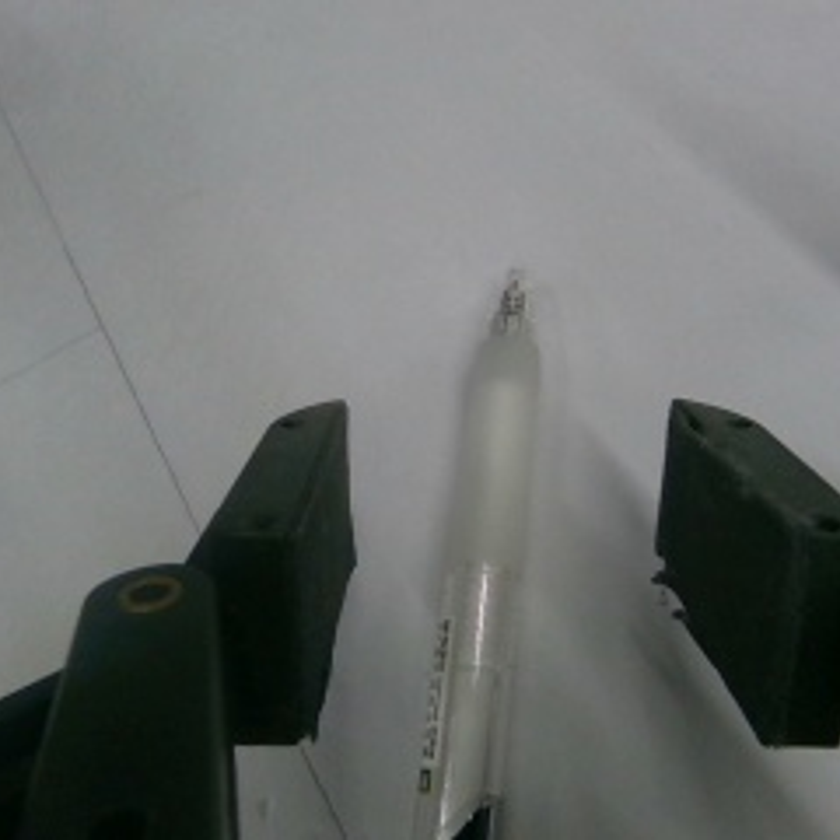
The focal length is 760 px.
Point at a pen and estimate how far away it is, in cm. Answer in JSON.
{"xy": [484, 526], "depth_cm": 12.2}
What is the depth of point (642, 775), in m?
0.104
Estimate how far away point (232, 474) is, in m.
0.133
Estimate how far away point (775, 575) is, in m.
0.072
